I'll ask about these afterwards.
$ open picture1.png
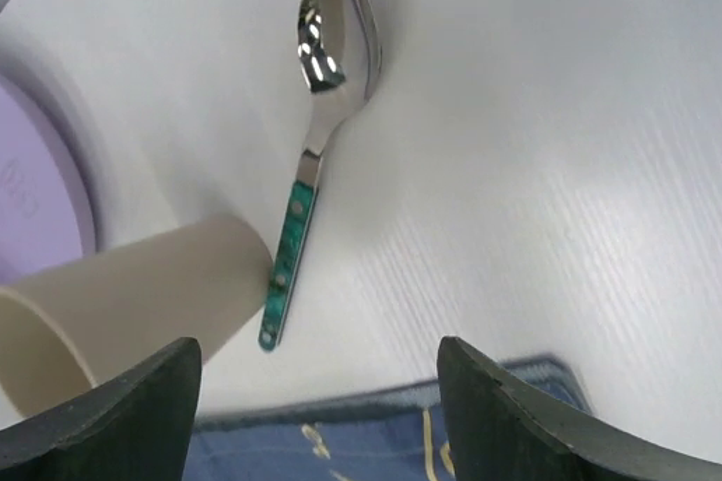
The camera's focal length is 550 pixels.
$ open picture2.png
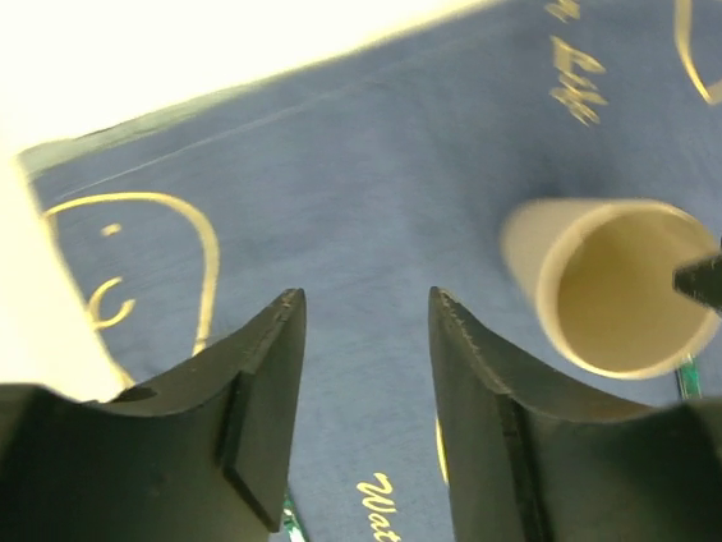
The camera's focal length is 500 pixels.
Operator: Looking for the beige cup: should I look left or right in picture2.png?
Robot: Right.
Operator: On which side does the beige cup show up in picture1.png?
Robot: Left.
